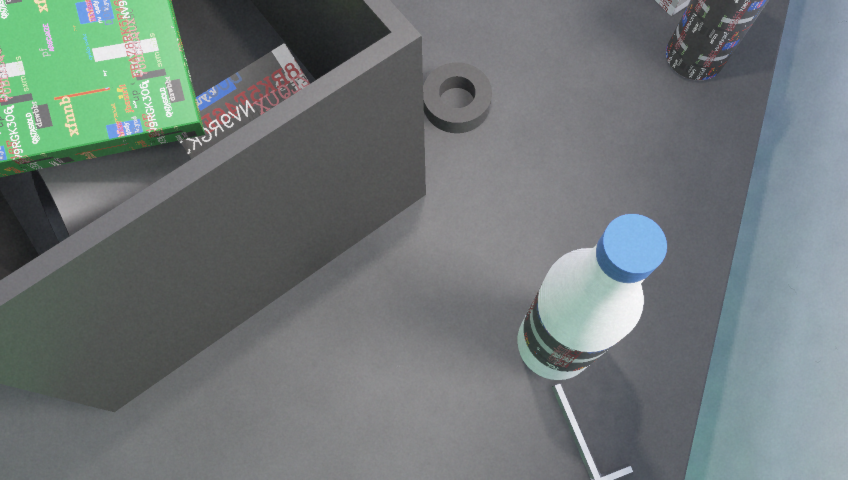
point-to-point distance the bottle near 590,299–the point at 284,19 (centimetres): 37
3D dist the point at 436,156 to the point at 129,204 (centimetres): 30
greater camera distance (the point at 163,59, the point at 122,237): point at 163,59
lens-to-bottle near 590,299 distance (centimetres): 38
